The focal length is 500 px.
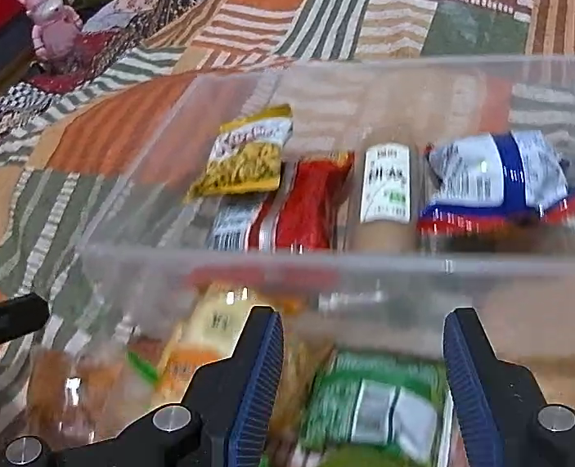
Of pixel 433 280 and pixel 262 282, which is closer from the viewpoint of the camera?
pixel 433 280

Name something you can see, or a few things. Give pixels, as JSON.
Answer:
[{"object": "clear bin", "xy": [537, 260]}]

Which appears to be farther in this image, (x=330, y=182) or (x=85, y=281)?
(x=85, y=281)

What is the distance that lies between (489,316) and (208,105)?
0.794ft

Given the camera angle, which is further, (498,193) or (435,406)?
(498,193)

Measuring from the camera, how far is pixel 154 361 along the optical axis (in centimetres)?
27.7

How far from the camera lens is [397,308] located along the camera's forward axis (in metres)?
0.21

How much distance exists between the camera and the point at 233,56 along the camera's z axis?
1.948ft

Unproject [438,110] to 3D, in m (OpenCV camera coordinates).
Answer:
(0.103, -0.085, 0.331)

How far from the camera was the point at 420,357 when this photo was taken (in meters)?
0.23

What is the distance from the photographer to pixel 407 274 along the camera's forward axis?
0.602ft

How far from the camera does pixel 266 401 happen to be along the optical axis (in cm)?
9.7

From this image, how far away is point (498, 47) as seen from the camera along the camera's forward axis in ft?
1.58

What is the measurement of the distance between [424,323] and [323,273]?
2.04 inches

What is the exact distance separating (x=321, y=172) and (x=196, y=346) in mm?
142

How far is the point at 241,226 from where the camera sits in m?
0.28

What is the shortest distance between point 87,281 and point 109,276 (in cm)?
9.6

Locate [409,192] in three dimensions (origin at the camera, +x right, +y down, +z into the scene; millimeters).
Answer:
(63, -21, 258)
